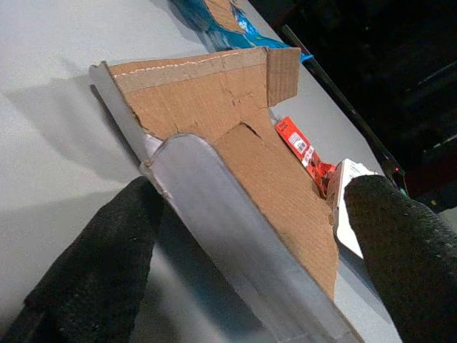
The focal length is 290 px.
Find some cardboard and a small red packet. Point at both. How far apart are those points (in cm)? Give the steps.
Cardboard: at (215, 96), depth ≈ 17.2 cm
Small red packet: at (321, 171), depth ≈ 27.8 cm
Offset in the image plane ≈ 10.6 cm
Depth offset = 27.8 − 17.2 = 10.6 cm
Distance = √(offset in the image plane² + depth offset²) = √(10.6² + 10.6²) = 15.0 cm
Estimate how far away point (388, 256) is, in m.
0.076
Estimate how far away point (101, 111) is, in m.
0.119
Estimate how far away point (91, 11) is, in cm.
15.5
